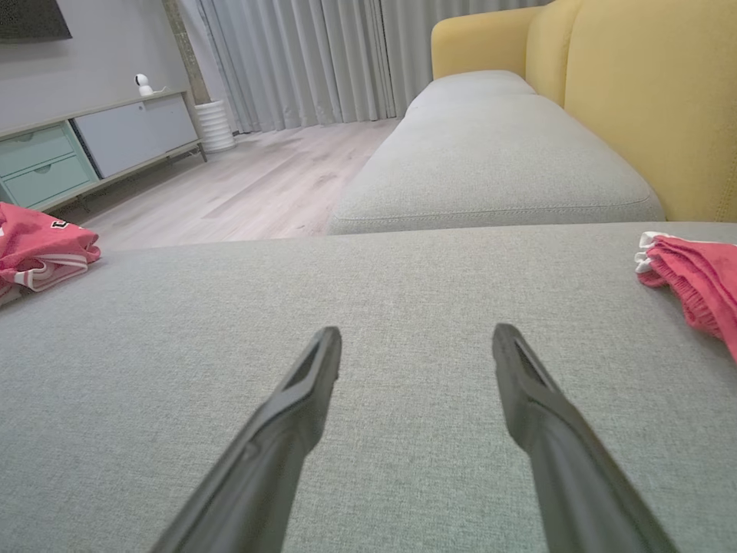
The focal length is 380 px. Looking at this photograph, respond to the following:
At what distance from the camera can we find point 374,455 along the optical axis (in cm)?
19.9

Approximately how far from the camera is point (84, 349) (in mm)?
343

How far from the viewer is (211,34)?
3.70 meters

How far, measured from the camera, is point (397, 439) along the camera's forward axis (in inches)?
8.00

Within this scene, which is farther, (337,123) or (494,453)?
(337,123)

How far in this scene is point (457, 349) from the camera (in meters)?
0.25

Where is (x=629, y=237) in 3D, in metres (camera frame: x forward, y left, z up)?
(0.360, -0.266, 0.041)

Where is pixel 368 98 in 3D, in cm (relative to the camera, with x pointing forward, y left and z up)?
(364.4, -0.6, 163.7)

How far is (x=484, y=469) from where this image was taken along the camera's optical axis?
7.08 inches

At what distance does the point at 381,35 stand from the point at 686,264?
3.75m

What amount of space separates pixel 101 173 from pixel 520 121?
7.487 ft

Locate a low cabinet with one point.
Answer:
(34, 153)

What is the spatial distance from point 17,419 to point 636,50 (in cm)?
106.2

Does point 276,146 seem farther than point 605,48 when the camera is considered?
Yes

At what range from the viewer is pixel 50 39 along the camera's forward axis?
230.0cm

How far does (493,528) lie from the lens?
0.515ft

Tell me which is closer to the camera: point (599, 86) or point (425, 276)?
point (425, 276)

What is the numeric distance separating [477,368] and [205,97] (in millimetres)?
3762
